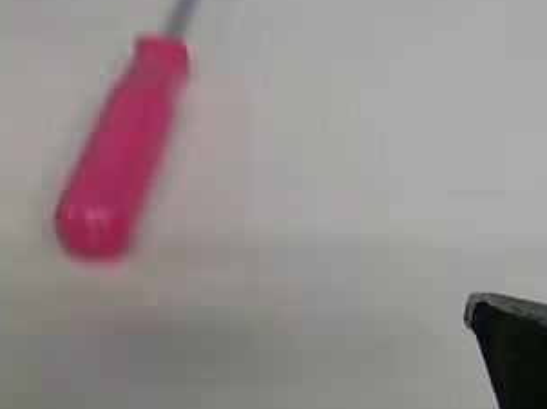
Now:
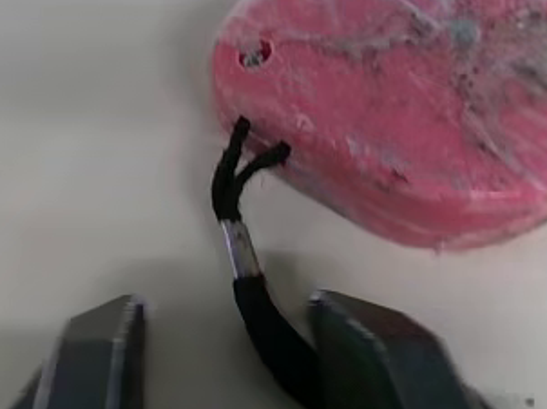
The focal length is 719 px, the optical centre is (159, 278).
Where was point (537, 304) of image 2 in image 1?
out of view
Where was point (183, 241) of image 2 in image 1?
out of view
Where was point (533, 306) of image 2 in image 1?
out of view
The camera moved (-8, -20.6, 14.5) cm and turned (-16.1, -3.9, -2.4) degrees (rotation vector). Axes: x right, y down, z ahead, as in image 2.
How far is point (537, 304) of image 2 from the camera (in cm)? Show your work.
Match in image 1: out of view, so can't triangulate
Estimated depth ≈ 11.0 cm
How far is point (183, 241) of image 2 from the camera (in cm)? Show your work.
Match in image 1: out of view, so can't triangulate
Estimated depth ≈ 11.5 cm
